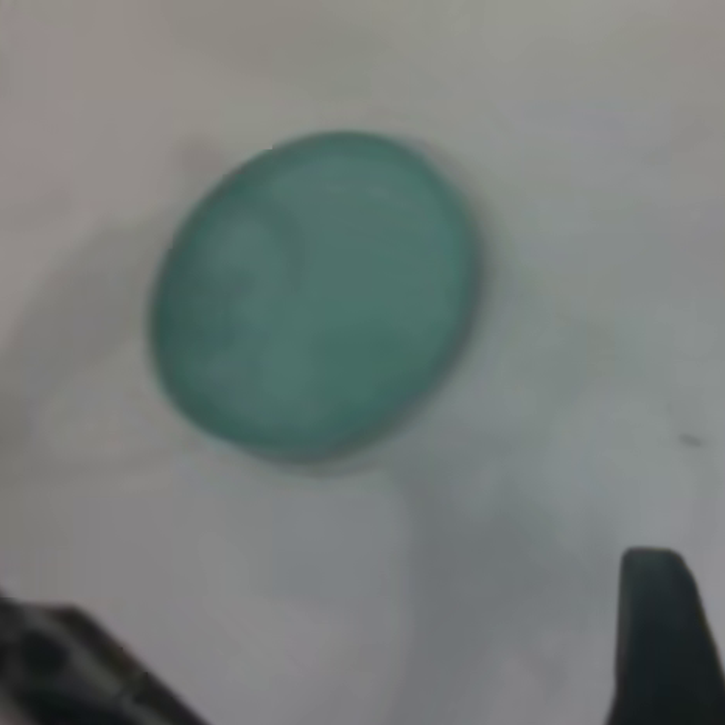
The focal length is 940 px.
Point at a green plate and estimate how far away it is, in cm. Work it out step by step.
Location: (318, 287)
Opposite edges: (191, 420), (436, 174)
Apparent size = √((436 − 191)² + (420 − 174)²) = 347 px
Actual size ≈ 19.5 cm
Distance = focal length × actual size / apparent size = 940 × 19.5 / 347 = 52.8 cm
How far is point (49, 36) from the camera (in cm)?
74.0
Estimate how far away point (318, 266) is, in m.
0.55
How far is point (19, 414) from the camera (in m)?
0.59
